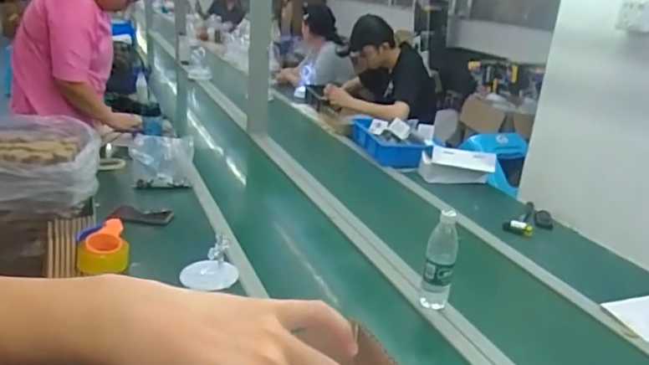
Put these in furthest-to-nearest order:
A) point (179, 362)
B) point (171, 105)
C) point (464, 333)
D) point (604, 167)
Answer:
point (171, 105) → point (604, 167) → point (464, 333) → point (179, 362)

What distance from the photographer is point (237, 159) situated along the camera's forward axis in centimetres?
218.7

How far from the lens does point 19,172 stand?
58.22 inches

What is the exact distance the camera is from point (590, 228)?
1.858 meters

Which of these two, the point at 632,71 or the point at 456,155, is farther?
the point at 456,155

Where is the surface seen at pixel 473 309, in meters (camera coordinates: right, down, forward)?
(0.346, 0.293, 1.244)

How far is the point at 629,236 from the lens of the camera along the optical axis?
1806 millimetres

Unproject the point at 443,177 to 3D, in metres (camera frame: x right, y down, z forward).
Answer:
(0.426, -0.016, 1.920)

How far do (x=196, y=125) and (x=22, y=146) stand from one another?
101.3 cm

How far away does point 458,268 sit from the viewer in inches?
52.70

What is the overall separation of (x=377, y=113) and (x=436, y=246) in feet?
3.986

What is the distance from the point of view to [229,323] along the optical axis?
0.298m

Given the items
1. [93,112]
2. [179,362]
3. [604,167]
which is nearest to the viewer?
[179,362]

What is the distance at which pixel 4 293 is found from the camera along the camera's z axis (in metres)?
0.302

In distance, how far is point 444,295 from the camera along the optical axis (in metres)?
1.179

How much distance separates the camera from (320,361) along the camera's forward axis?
305mm

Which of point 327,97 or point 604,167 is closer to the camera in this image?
point 604,167

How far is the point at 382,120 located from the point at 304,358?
1951 mm

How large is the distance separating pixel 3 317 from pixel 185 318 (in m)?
0.100

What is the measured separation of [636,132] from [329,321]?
66.32 inches

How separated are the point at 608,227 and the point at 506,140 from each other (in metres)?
0.606

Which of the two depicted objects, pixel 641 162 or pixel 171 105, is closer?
pixel 641 162

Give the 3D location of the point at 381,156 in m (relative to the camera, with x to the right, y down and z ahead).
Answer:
(0.228, -0.105, 2.140)
